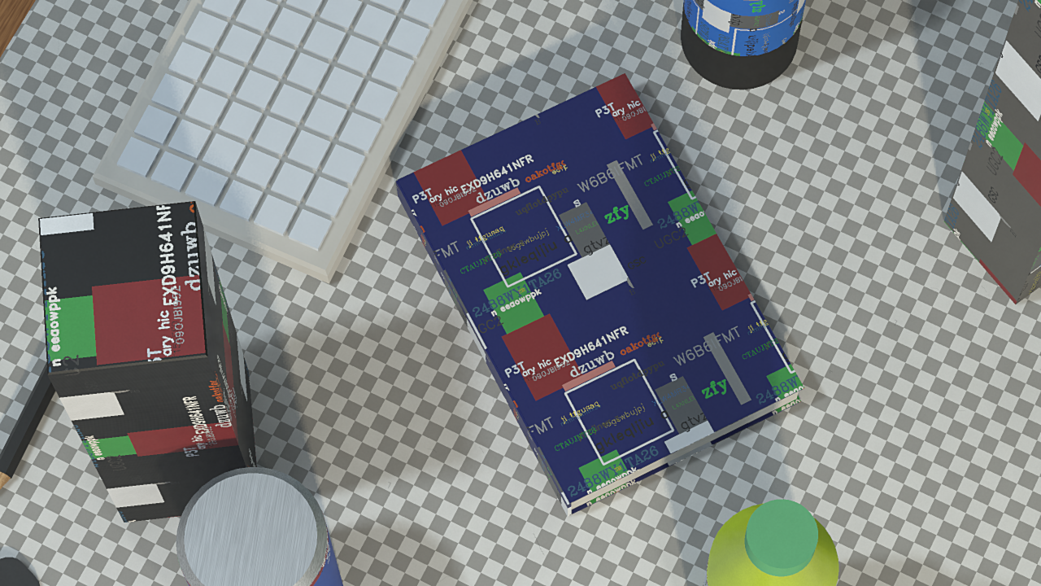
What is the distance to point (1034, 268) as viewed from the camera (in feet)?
4.482

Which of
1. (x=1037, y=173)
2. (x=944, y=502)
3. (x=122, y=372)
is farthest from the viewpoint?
(x=944, y=502)

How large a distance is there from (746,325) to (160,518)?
296 mm

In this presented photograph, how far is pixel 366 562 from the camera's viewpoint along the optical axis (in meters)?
1.367

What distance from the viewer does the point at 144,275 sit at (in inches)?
46.59

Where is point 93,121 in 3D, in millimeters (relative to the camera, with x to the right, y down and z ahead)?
(-216, -87, 1449)

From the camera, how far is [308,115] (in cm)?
143.4

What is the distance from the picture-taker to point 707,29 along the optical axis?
4.600ft

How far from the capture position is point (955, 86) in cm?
145.0

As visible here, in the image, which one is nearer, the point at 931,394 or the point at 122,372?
the point at 122,372

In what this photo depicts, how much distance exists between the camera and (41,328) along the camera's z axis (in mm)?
1411

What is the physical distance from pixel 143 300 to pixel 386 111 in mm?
282

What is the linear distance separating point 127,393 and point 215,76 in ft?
0.922

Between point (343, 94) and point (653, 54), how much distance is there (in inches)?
6.28

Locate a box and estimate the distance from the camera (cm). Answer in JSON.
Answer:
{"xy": [145, 353], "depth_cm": 117.1}

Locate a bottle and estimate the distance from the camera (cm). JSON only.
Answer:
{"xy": [773, 548], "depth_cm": 119.5}

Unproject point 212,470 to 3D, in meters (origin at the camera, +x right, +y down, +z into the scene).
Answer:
(-0.141, 0.081, 1.313)

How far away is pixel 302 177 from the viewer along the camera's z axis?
1419 mm

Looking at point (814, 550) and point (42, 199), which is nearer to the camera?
point (814, 550)
